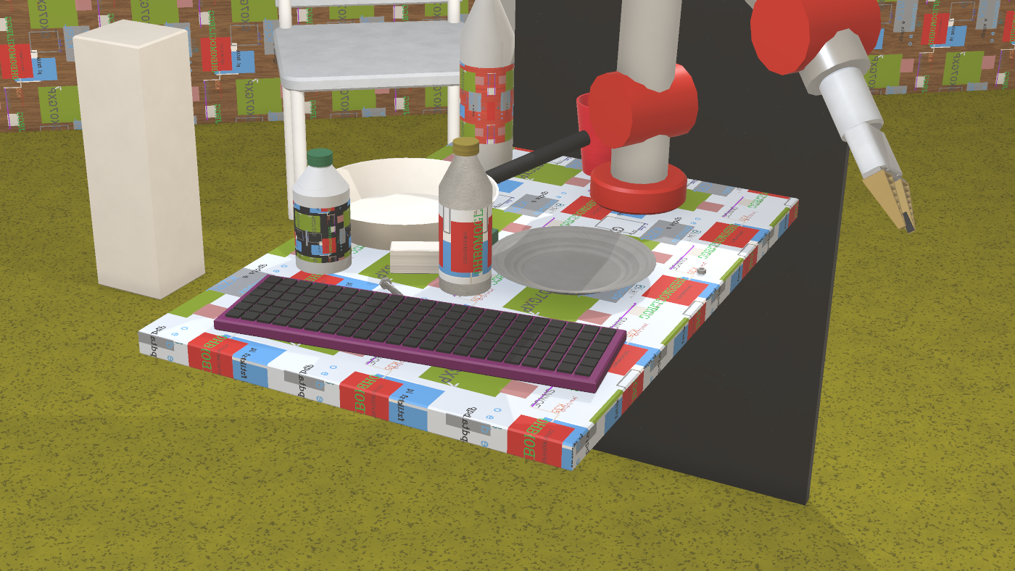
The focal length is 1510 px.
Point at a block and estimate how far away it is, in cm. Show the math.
Position in the image: (414, 257)
Edges: (390, 257), (438, 257)
Size in pixels = 438 - 390 = 48 px
Actual size: about 5.7 cm
Depth = focal length * actual size / size in pixels = 1510 * 5.7 / 48 = 179.3 cm
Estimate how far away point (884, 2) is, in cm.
442.1
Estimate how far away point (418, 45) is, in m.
3.264
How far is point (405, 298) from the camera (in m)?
1.706
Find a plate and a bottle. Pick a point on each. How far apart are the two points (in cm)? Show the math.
Plate: at (572, 259), depth: about 184.7 cm
Bottle: at (465, 223), depth: about 171.7 cm
Offset across the image: about 13.3 cm
Depth offset = 184.7 - 171.7 = 13.0 cm
Total distance = sqrt(offset across the image^2 + depth offset^2) = sqrt(13.3^2 + 13.0^2) = 18.6 cm
